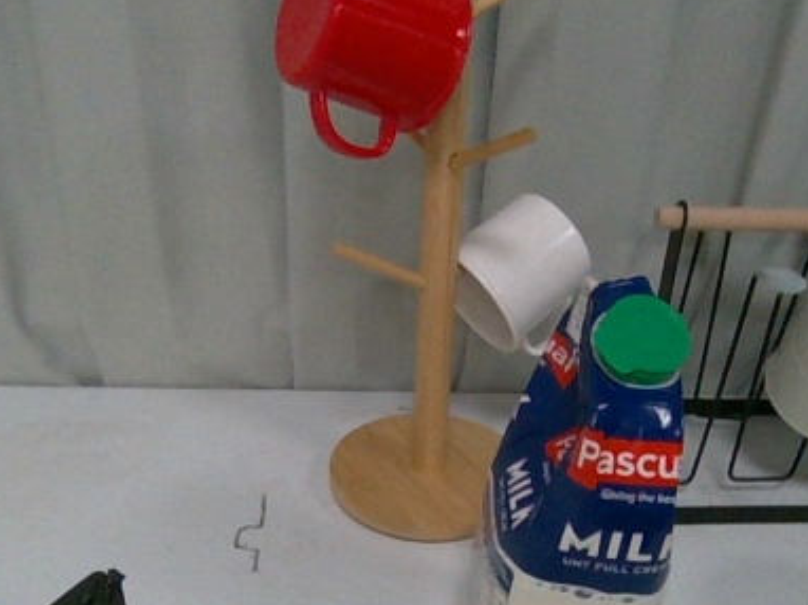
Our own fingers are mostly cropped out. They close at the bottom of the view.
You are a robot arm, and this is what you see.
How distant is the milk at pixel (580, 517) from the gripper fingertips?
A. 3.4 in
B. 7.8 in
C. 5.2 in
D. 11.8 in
B. 7.8 in
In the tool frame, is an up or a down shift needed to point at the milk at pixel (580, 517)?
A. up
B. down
B. down
